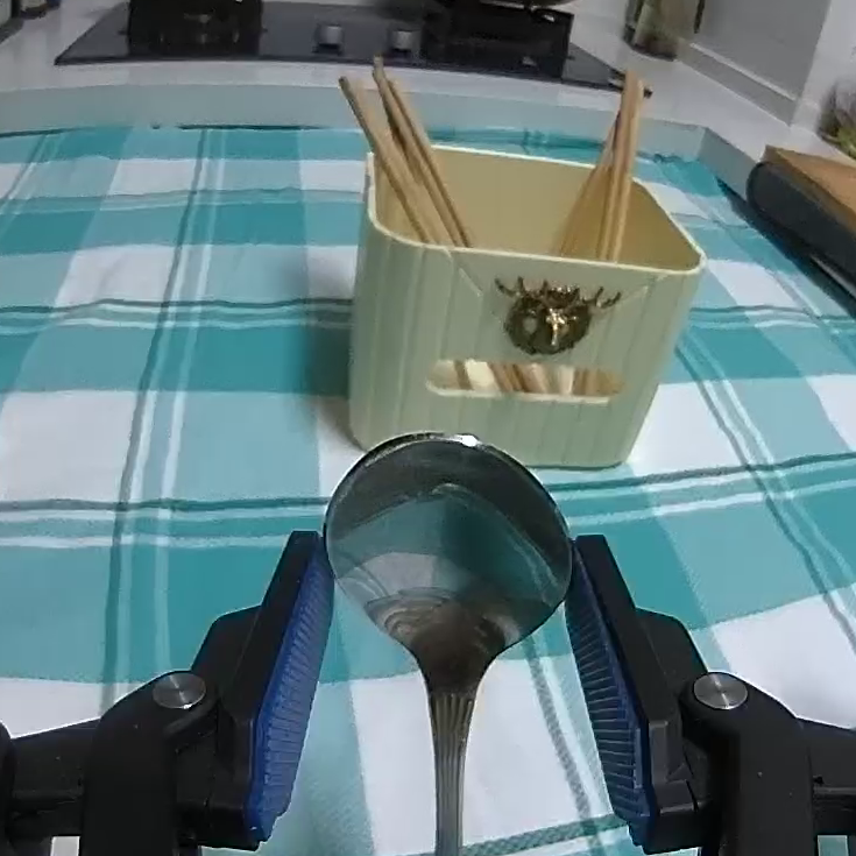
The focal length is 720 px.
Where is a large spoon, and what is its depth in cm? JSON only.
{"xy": [446, 538], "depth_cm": 11.2}
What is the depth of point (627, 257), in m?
0.405
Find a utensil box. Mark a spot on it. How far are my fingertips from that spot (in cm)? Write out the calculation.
Where the fingertips would meet: pixel (442, 559), depth ≈ 13.1 cm
Utensil box: pixel (439, 318), depth ≈ 31.4 cm
Forward = object depth − fingertip depth = 31.4 − 13.1 = 18.3 cm
Right of the fingertips ≈ -0.1 cm
Down from the fingertips ≈ -5.8 cm
Total distance = √(forward² + right² + down²) = √(18.3² + (-0.1)² + (-5.8)²) = 19.2 cm
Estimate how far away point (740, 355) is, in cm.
49.7
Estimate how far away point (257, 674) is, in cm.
7.9
